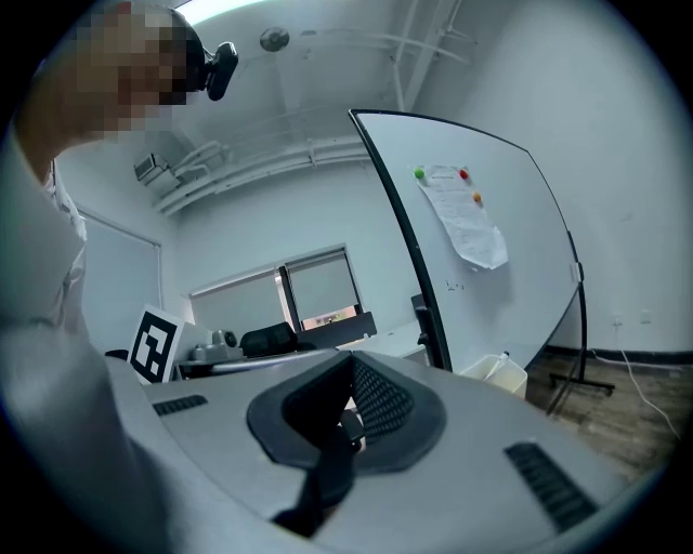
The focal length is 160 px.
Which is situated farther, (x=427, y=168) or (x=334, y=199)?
(x=334, y=199)

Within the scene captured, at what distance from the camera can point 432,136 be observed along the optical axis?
0.384m

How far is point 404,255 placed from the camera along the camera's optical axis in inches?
72.95

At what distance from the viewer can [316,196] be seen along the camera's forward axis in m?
1.821

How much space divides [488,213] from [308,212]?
69.16 inches

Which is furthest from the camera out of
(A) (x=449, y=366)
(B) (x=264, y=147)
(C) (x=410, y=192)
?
(B) (x=264, y=147)

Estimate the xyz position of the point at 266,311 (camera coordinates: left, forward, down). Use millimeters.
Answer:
(928, 1707, 422)

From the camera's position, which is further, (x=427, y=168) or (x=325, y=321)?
(x=325, y=321)

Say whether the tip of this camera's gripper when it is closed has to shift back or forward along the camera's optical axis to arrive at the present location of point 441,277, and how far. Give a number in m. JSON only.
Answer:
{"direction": "forward", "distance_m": 0.197}

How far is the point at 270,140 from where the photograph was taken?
59.11 inches

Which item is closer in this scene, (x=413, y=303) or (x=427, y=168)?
(x=427, y=168)

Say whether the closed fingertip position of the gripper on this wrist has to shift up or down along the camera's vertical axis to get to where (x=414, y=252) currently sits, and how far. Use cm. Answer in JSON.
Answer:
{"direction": "up", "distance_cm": 9.5}

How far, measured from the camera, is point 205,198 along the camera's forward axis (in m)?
1.641

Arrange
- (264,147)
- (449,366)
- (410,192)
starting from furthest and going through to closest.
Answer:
(264,147), (410,192), (449,366)

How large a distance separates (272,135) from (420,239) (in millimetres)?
2245

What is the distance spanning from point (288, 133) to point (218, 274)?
186.8 centimetres

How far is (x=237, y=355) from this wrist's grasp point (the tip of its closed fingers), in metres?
0.125

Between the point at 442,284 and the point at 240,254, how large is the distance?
1978 mm

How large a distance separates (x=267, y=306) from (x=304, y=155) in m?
1.797

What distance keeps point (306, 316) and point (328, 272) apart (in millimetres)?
560

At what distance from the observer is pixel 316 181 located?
1838 mm

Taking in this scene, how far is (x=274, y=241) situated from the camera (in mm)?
1717

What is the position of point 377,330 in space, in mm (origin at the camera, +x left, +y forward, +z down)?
(-306, 1710, 619)

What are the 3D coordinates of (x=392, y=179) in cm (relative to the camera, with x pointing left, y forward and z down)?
(-9.7, 33.1, -21.3)

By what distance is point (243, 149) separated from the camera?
1452mm

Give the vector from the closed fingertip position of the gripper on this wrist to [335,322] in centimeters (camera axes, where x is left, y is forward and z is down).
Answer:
(12.9, 142.6, 42.2)

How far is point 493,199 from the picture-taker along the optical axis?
37.2 cm
